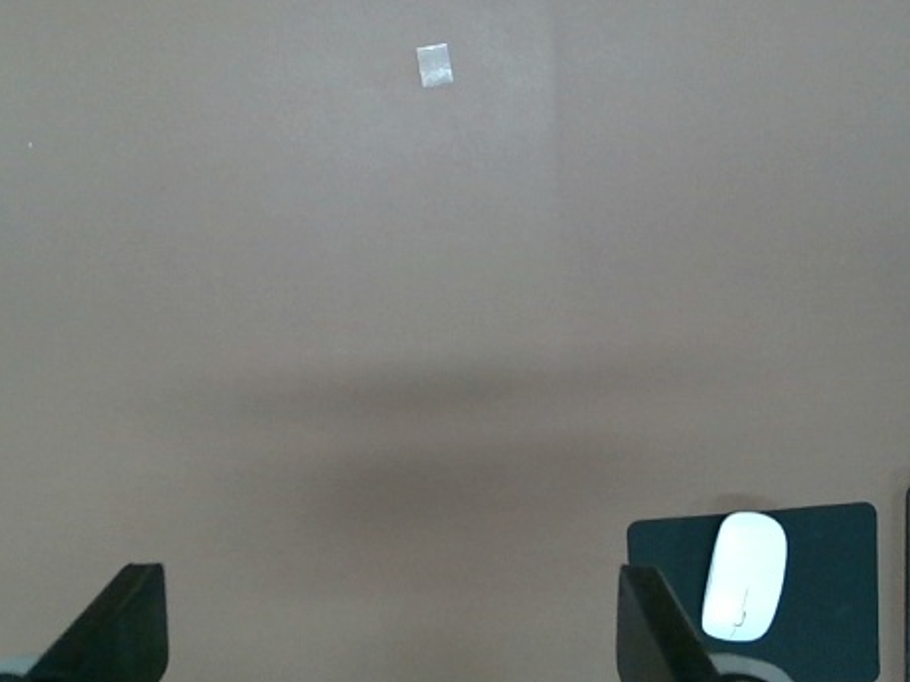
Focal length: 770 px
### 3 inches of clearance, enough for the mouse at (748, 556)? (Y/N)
Y

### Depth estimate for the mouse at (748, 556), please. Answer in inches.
roughly 24.5 inches

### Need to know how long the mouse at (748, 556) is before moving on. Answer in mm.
roughly 114 millimetres

